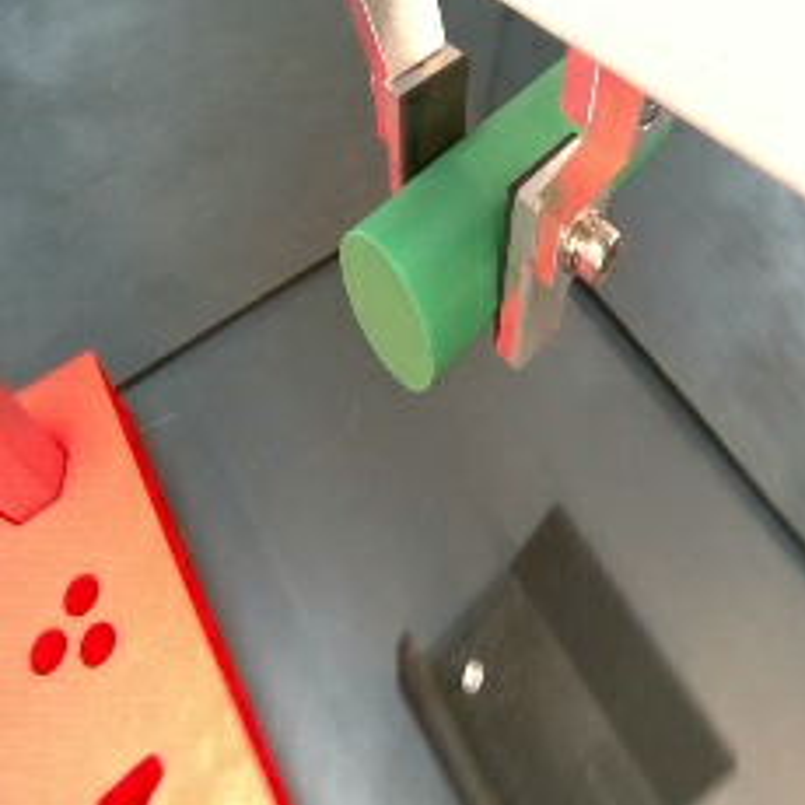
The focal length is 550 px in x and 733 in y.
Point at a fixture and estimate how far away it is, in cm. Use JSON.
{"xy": [579, 691], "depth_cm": 28.2}
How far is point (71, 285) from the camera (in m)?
0.317
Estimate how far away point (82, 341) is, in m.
0.324
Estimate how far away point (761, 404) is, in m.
0.332
